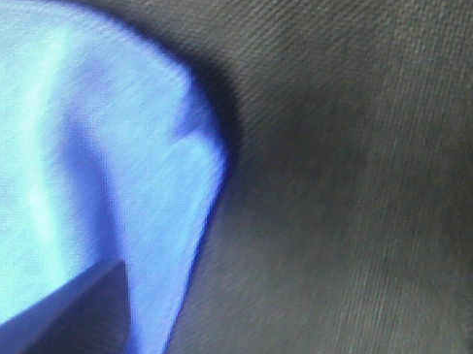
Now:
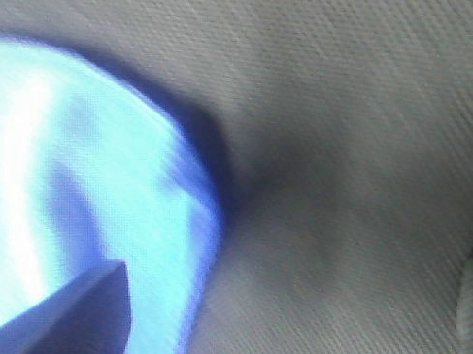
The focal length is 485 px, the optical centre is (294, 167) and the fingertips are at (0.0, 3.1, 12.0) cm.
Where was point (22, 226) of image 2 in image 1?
[37, 179]
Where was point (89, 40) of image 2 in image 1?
out of view
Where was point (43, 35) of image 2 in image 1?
out of view
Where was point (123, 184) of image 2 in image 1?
[133, 137]
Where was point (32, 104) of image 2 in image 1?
[46, 63]
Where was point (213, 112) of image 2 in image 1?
[222, 66]
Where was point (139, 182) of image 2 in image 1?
[150, 135]
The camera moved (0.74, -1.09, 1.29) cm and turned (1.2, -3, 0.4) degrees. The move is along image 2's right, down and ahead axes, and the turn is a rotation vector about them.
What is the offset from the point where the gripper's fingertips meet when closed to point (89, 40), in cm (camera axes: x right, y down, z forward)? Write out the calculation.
Same point in image 1: out of view, so can't triangulate
Depth by eye ≈ 13.2 cm
Right of the camera = (x - centre x) × depth / focal length = (89 - 294) × 13.2 / 485 = -5.6 cm
Down from the camera = (y - centre y) × depth / focal length = (40 - 167) × 13.2 / 485 = -3.5 cm
From the fingertips = (right, down, depth) - fingertips = (-5.6, -3.5, 13.2) - (0.0, 3.1, 12.0) = (-5.6, -6.6, 1.2) cm
Between the fingers? no
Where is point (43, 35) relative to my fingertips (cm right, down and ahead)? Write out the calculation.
Same point in image 1: out of view, so can't triangulate
Depth by eye ≈ 13.6 cm
Right of the camera = (x - centre x) × depth / focal length = (43 - 294) × 13.6 / 485 = -7.0 cm
Down from the camera = (y - centre y) × depth / focal length = (35 - 167) × 13.6 / 485 = -3.7 cm
From the fingertips = (right, down, depth) - fingertips = (-7.0, -3.7, 13.6) - (0.0, 3.1, 12.0) = (-7.0, -6.8, 1.6) cm
Between the fingers? no
